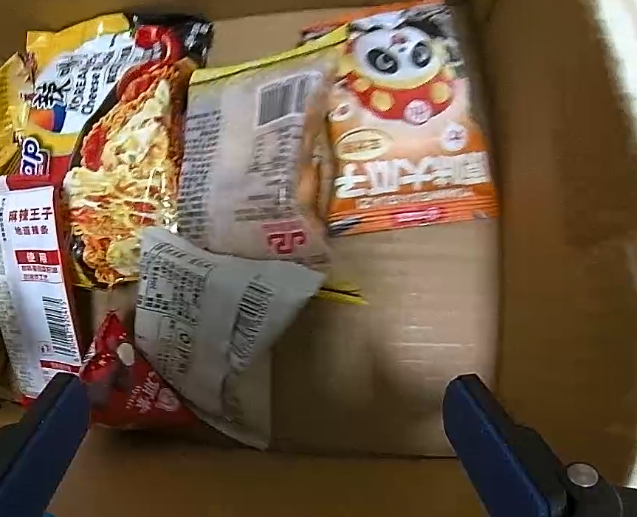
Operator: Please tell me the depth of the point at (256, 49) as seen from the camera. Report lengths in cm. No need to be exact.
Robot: 21 centimetres
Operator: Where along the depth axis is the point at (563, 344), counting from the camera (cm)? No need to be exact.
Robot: 14 centimetres
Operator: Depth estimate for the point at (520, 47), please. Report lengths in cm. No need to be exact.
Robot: 15 centimetres
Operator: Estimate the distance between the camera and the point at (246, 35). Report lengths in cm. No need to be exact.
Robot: 21 centimetres
